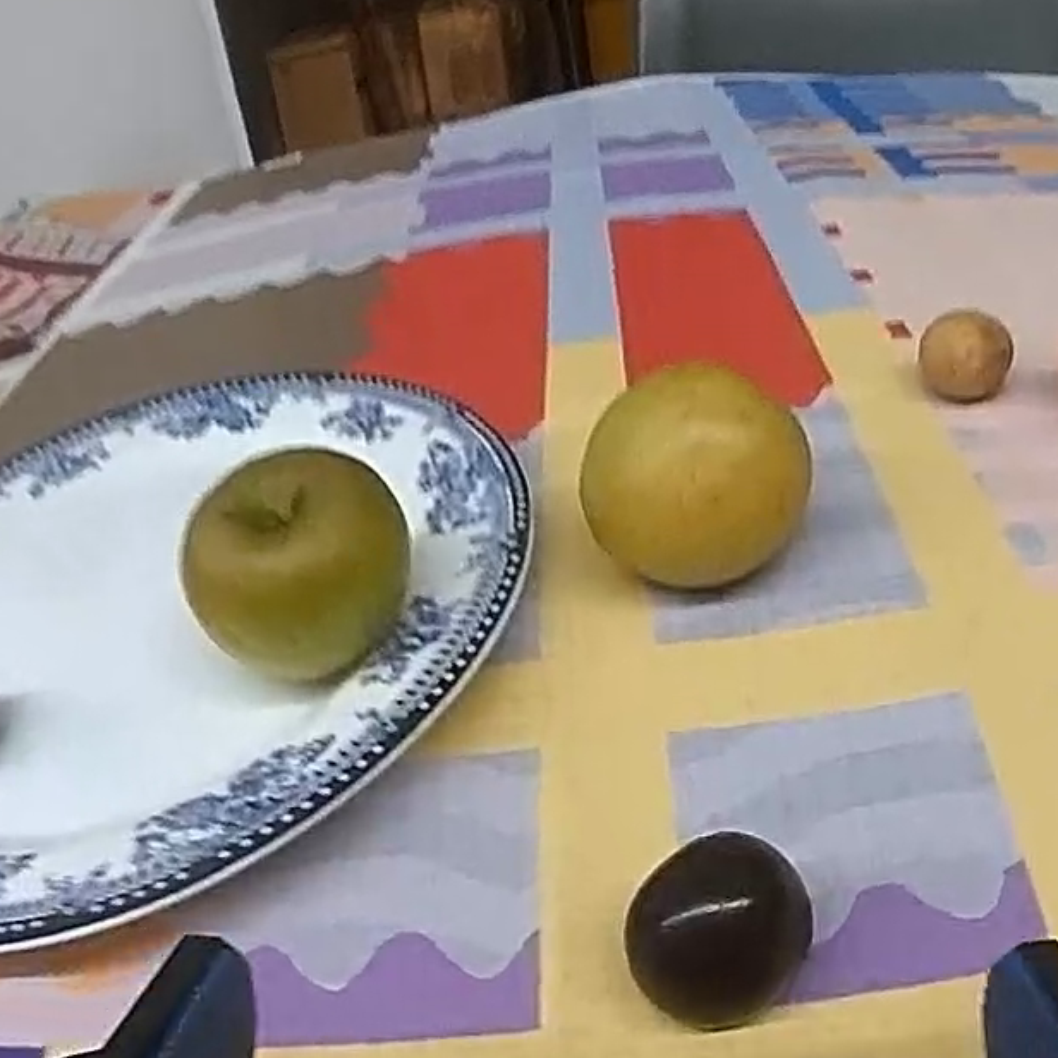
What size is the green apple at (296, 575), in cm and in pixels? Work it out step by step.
Real span ≈ 4.7 cm
Edges: (296, 449), (296, 681)
Span in pixels = 681 - 449 = 232 px
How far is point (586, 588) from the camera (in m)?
0.24
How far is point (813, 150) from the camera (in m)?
0.48
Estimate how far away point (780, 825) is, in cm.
18.6
